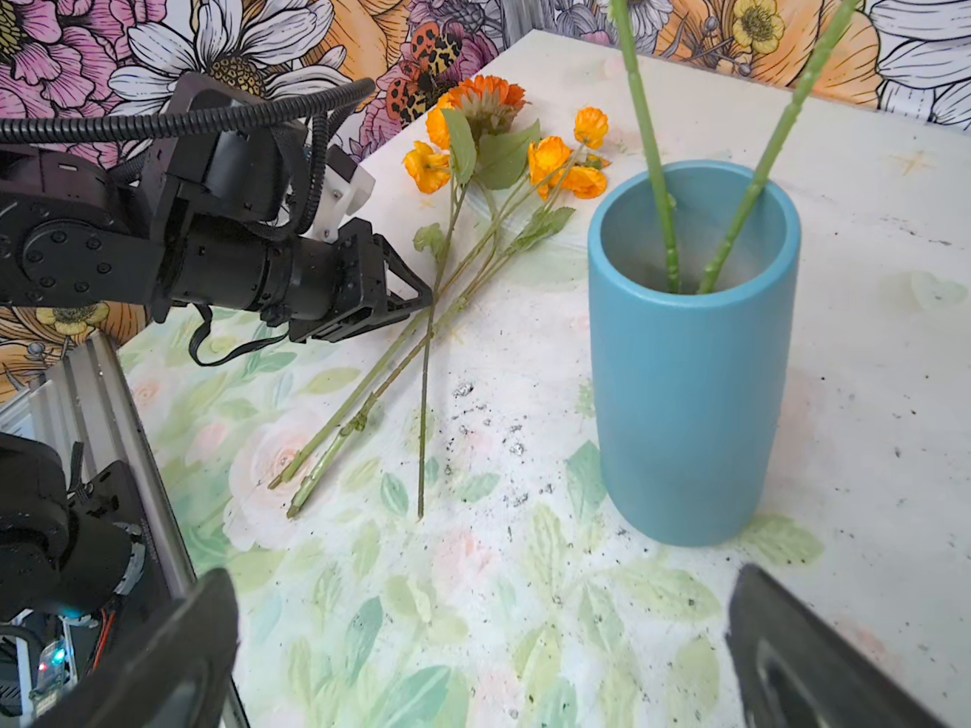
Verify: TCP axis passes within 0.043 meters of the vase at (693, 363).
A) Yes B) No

B

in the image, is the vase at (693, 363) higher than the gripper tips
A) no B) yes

B

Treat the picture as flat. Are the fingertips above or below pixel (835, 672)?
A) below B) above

B

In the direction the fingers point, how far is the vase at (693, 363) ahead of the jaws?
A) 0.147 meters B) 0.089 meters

B

